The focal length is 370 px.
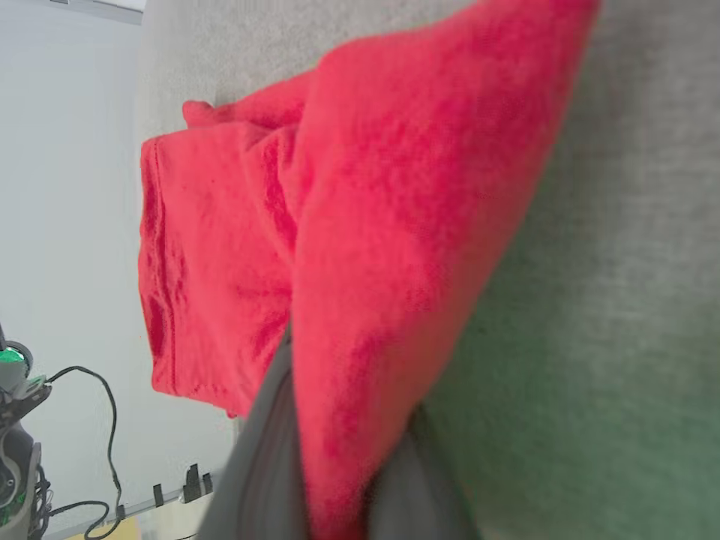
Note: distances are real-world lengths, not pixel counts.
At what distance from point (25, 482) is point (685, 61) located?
377mm

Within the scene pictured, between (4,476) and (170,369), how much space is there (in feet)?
0.50

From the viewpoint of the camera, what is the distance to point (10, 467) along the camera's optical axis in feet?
0.73

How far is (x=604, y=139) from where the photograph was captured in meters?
0.07

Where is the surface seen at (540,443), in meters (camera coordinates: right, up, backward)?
(0.045, -0.044, -0.095)

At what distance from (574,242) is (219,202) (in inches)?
5.44

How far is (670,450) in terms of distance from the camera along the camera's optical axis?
7.5cm

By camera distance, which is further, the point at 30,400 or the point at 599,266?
the point at 30,400

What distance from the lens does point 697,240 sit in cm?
6.6

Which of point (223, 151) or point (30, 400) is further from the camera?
point (30, 400)

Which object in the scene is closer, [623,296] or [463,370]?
[623,296]

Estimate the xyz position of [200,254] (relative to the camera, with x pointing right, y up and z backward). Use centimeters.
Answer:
(-7.6, 0.7, -17.0)

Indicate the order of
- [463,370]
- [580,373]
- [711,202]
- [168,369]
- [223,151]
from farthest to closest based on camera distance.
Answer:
[168,369], [223,151], [463,370], [580,373], [711,202]

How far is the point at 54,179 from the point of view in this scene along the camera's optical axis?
23.59 inches

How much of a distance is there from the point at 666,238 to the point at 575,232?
0.01 metres

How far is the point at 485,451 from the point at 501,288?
0.05 m

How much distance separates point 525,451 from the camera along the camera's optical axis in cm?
9.9

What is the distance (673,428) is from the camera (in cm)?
7.4

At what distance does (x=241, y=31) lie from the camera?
188 millimetres

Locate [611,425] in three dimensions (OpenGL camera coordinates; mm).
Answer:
(54, -34, -82)

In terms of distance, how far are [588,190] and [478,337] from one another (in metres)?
0.04

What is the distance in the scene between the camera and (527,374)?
3.71 inches

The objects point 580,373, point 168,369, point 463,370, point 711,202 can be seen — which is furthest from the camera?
point 168,369
